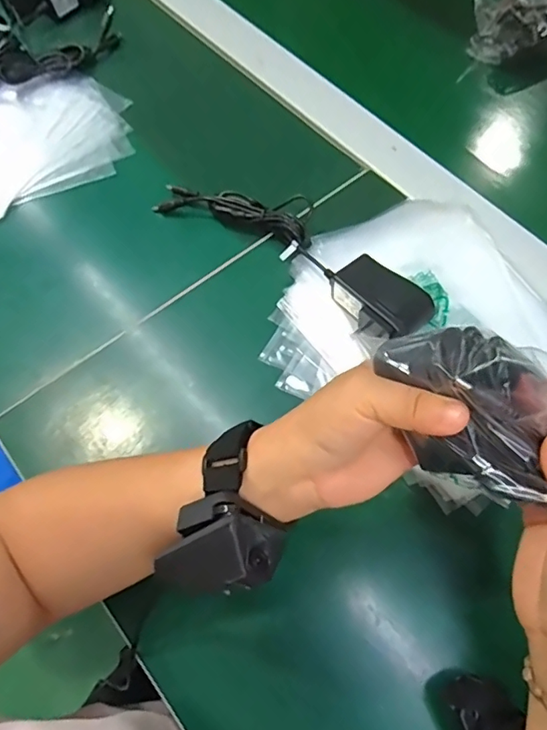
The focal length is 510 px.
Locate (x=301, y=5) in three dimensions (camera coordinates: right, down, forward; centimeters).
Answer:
(8.0, -84.7, 135.2)

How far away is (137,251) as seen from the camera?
49.6 cm

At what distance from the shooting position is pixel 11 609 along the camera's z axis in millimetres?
283

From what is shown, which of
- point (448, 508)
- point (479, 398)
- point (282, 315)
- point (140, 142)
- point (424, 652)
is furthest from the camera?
point (140, 142)

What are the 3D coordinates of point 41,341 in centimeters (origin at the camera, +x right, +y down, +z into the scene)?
(-19.1, -1.5, 45.5)

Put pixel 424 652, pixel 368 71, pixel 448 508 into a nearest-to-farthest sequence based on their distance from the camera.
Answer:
pixel 424 652
pixel 448 508
pixel 368 71

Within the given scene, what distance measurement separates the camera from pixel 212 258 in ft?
1.554

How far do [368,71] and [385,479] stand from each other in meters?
1.461

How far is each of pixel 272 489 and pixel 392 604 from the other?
143 millimetres

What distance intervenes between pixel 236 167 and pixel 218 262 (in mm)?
185

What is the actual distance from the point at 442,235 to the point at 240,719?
1.272 ft

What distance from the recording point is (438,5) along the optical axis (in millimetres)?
1257

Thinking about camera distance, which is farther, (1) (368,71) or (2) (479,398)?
(1) (368,71)

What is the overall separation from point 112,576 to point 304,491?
133 mm

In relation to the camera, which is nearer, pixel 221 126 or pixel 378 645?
pixel 378 645

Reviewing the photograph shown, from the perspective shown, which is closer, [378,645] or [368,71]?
[378,645]

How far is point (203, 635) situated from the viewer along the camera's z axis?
1.038ft

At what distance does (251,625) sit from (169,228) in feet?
1.158

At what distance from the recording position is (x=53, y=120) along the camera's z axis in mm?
580

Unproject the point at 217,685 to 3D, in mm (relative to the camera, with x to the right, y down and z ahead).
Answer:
(-35, 203, 303)

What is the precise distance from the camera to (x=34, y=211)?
0.525 meters

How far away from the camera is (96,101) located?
1.930ft

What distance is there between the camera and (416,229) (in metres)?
0.441
